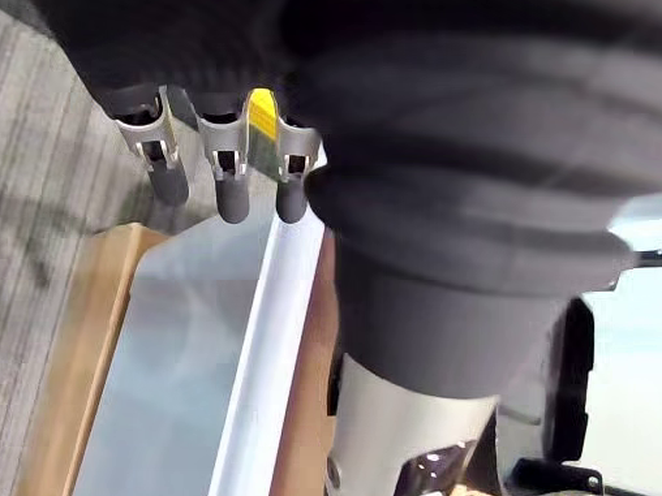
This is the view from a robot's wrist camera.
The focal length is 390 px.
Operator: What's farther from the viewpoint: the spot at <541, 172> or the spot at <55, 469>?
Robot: The spot at <55, 469>.
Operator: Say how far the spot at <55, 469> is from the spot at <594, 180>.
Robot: 68.2 cm.
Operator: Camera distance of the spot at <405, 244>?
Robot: 5.7 cm.
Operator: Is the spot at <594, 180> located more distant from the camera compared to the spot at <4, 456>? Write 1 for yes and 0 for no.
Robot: 0
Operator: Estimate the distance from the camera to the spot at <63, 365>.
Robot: 54.7 cm.
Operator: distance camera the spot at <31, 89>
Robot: 55.6 cm.
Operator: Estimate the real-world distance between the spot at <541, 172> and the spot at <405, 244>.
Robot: 1.9 cm.
